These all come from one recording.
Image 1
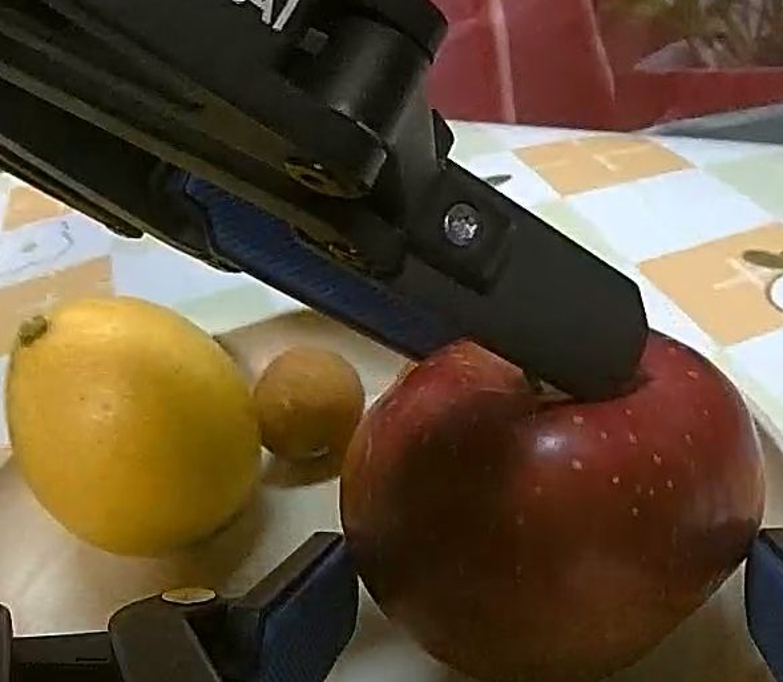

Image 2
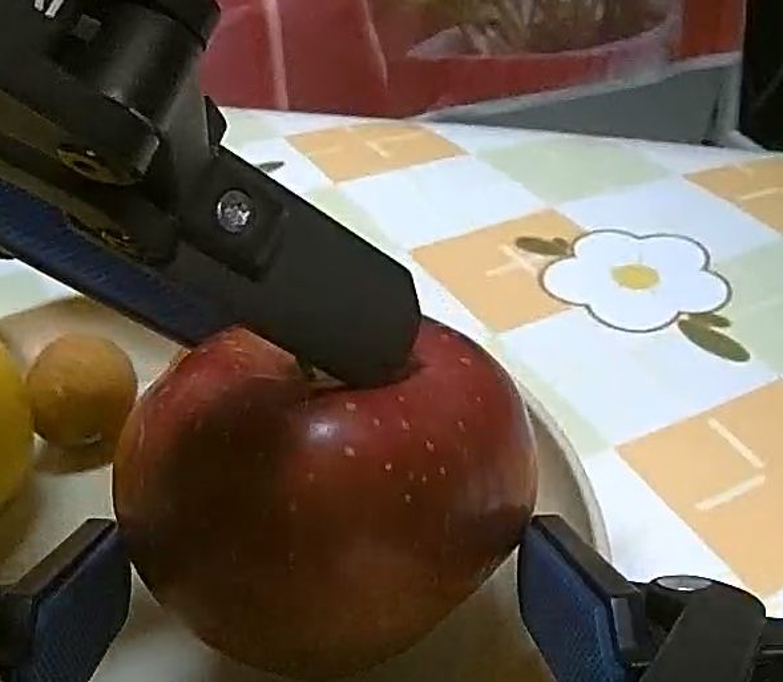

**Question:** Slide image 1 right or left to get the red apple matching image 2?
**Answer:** Left

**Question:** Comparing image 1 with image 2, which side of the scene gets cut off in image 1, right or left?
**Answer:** Right

